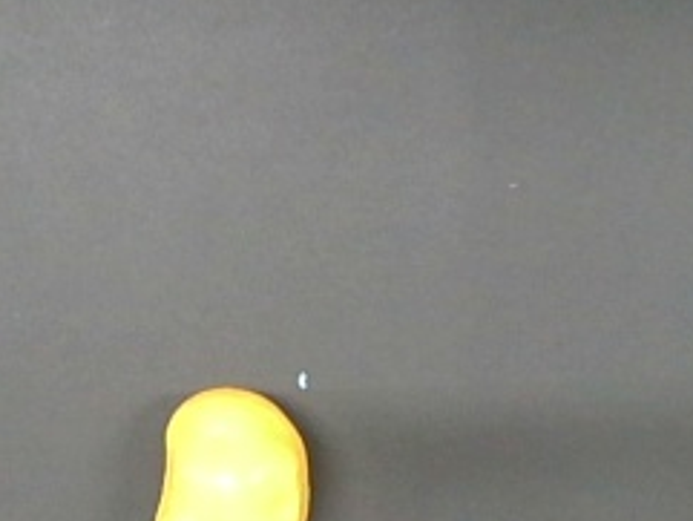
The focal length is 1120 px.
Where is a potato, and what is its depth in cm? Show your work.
Location: (234, 499)
Endpoints: (159, 492), (310, 512)
Apparent span = √((310 - 159)² + (512 - 492)²) = 152 px
Physical span ≈ 6.3 cm
Distance from the camera = focal length × physical span / apparent span = 1120 × 6.3 / 152 = 46.4 cm
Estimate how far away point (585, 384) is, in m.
0.495
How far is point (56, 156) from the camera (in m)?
0.484
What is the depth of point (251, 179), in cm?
48.5
